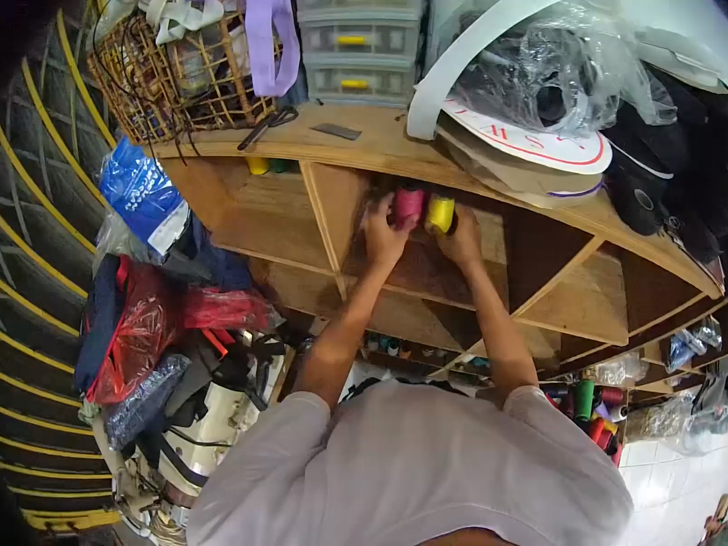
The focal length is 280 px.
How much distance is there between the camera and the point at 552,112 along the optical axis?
0.150 m

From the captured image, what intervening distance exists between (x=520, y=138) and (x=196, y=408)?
2.556ft

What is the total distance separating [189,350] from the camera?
0.569 metres

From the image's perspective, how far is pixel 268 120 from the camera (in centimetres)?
28.4

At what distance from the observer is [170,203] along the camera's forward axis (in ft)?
1.942

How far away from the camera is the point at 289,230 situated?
1.996ft

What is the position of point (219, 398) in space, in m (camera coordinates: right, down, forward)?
(-0.365, 0.302, 0.579)

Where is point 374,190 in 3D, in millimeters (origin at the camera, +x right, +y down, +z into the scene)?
(21, -178, 593)

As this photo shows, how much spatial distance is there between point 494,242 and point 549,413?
1.192 ft

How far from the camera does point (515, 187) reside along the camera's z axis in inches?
7.37

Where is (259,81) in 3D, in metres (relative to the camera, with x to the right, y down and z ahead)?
(-0.111, -0.194, 0.223)

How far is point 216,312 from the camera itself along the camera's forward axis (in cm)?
64.7

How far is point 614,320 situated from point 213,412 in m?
0.967

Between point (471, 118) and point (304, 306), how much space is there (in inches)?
29.57

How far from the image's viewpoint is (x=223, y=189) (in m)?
0.592

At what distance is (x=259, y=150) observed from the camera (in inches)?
11.40
